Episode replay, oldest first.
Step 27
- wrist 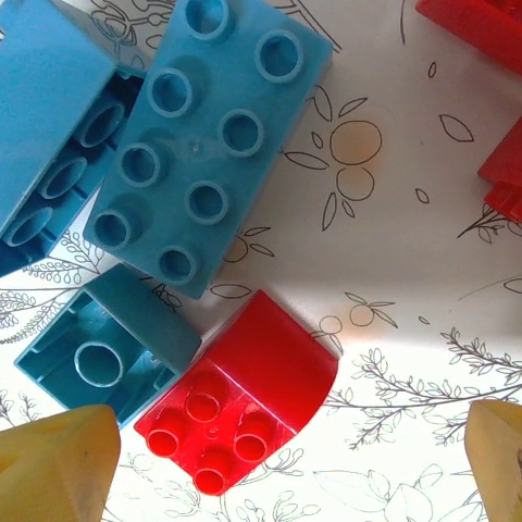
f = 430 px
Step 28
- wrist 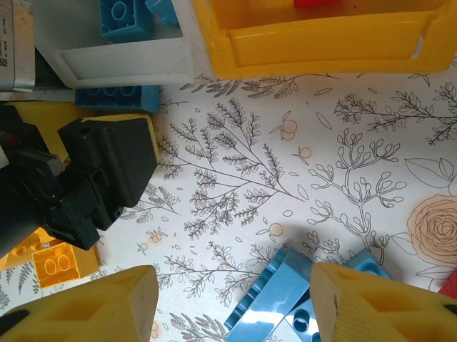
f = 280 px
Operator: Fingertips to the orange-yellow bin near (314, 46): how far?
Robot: 12.0 cm
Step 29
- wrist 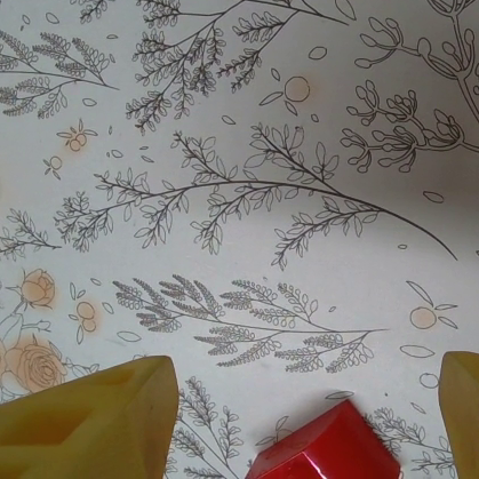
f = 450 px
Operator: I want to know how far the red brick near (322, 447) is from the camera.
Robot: 15.2 cm
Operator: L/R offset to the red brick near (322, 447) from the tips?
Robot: 0.6 cm to the right
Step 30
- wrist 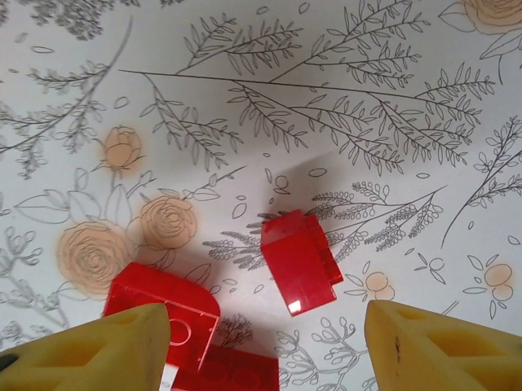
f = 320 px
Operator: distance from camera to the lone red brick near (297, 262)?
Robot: 12.5 cm
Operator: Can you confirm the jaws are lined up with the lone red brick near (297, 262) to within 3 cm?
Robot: Yes
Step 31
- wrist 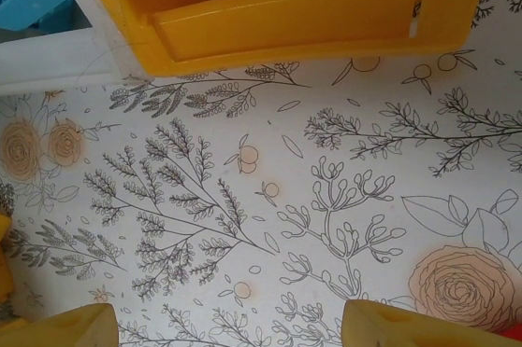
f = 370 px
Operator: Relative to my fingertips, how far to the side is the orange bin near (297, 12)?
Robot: 2.4 cm to the right
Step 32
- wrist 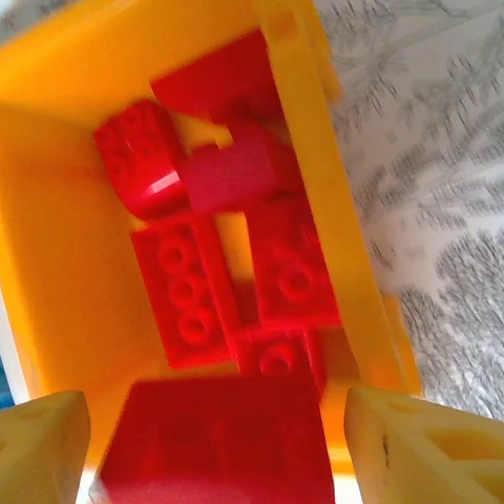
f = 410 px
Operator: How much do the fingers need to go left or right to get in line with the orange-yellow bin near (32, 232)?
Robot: 6.6 cm to the left
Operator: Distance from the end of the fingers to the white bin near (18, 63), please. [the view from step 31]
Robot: 16.3 cm
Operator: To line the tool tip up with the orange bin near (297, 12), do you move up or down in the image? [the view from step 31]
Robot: Up
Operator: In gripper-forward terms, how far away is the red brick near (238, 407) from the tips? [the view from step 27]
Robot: 1.4 cm
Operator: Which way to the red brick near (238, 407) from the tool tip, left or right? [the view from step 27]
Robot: Left
